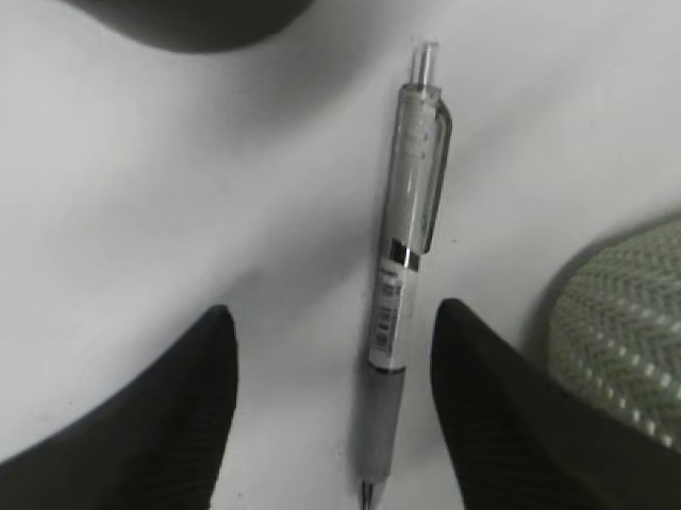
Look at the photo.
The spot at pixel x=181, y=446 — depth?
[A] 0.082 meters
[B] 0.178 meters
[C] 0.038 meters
[A] 0.082 meters
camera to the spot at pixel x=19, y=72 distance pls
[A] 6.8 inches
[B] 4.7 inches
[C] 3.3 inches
[B] 4.7 inches
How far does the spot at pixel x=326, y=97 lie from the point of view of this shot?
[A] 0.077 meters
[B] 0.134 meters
[B] 0.134 meters
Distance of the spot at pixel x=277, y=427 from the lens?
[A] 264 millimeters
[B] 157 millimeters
[B] 157 millimeters
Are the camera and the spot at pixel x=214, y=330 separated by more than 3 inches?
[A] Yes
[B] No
[A] Yes
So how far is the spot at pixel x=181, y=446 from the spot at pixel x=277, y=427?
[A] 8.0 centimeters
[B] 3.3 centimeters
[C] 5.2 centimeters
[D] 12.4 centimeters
[A] 8.0 centimeters
